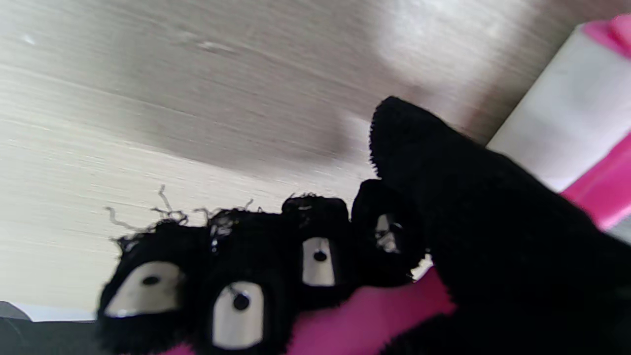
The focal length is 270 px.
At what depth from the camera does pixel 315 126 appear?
0.12 meters

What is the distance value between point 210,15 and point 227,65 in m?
0.02

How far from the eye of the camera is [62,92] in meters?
0.10

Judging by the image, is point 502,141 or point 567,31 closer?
point 567,31

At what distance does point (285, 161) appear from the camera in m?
0.13

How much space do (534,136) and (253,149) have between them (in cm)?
11.4

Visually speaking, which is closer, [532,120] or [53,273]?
[532,120]

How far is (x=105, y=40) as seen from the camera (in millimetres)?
87

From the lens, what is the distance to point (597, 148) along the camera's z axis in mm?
93

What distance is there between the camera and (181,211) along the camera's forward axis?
0.532 feet

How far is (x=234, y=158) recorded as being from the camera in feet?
0.42

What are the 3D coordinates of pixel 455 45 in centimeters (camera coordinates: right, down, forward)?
(5.1, -4.6, 9.1)

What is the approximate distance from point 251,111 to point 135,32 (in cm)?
4.4

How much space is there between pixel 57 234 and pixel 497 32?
0.856ft

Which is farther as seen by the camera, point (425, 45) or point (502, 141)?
point (502, 141)

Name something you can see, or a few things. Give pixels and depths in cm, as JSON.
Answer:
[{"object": "white roll", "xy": [562, 133], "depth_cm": 9.4}]

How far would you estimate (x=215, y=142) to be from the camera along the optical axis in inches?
4.77

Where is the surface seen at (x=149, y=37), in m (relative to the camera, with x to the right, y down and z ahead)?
(-0.051, -0.047, 0.086)
